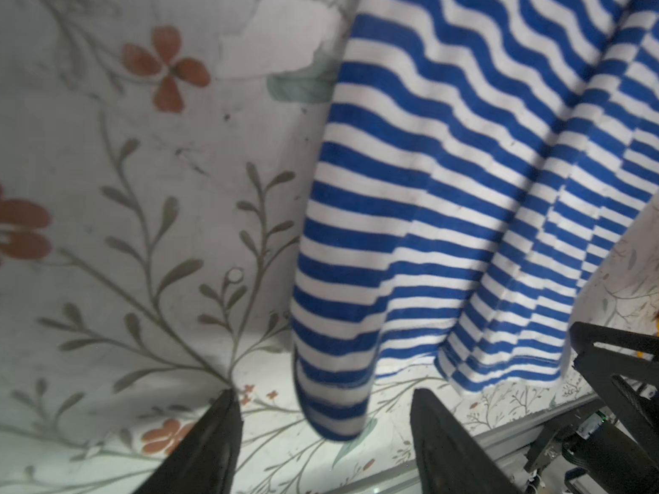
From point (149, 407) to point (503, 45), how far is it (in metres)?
0.142

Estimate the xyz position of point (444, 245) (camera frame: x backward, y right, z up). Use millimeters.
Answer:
(-103, 42, 1)

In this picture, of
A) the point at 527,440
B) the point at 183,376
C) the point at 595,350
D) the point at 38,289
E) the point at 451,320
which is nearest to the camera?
the point at 38,289

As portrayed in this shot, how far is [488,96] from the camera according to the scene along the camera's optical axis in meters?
0.084

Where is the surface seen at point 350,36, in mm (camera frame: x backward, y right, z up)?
(-67, 5, 47)

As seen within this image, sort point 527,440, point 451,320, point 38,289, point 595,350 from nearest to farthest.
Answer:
point 38,289
point 451,320
point 595,350
point 527,440

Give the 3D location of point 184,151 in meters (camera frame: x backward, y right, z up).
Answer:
(-0.065, -0.033, 0.020)

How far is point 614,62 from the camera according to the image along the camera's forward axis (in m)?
0.091

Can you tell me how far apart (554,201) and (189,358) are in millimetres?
135

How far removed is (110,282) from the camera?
69 mm

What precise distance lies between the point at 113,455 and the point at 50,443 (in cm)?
1.7

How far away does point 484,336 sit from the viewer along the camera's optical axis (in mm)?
117

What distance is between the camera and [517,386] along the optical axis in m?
0.200

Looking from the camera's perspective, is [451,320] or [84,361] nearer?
[84,361]

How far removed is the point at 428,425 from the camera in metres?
0.080

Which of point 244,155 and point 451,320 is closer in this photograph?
point 244,155

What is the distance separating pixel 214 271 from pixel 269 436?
0.073 meters

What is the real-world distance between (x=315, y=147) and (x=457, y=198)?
2.06 inches

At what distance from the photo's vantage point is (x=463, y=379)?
0.411ft

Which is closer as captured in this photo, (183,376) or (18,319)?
(18,319)

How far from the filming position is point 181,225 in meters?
0.070

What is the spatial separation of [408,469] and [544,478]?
0.824 ft

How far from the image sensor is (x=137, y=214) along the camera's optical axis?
0.066m
